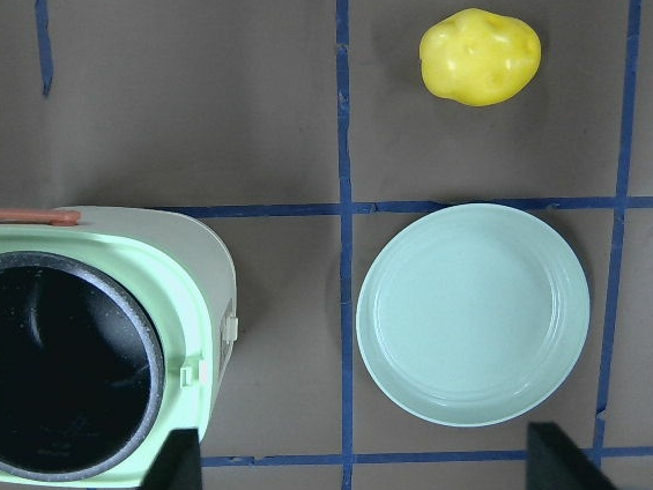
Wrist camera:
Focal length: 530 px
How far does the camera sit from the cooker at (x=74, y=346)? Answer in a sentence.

That's 0.423 metres.

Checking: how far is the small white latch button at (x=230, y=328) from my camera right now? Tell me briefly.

Looks like 0.392 metres.

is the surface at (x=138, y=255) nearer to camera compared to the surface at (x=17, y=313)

yes

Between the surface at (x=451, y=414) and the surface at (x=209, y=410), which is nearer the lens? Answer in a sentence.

That would be the surface at (x=209, y=410).

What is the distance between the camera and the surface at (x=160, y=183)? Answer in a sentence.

I'd say 0.456 metres.

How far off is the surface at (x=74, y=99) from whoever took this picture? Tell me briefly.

Roughly 0.441 metres.

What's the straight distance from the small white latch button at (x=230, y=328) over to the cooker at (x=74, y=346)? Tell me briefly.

Estimated: 0.134 metres.

